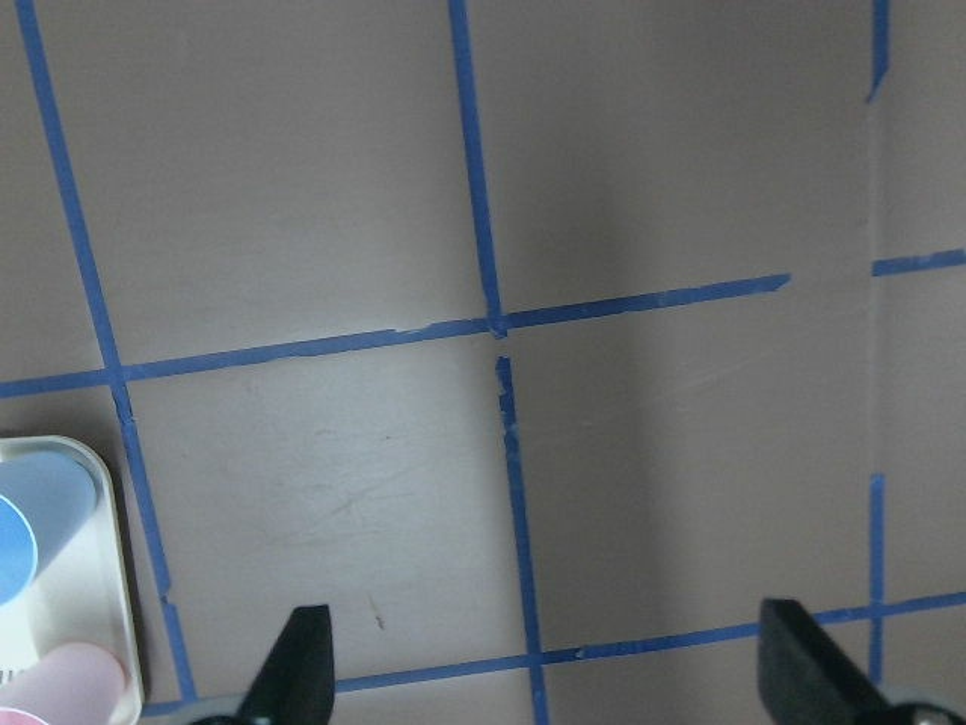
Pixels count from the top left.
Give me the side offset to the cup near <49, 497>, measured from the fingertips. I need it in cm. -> left by 26.1 cm
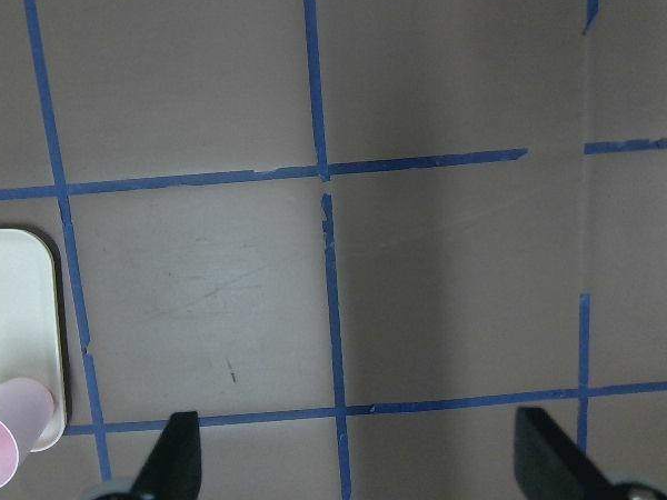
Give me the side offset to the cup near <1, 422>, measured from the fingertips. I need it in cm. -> left by 27.0 cm
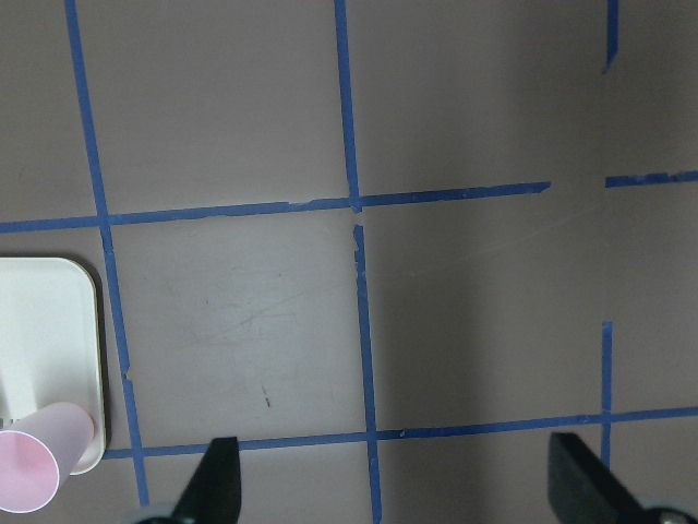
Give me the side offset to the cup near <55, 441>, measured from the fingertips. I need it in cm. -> left by 27.4 cm
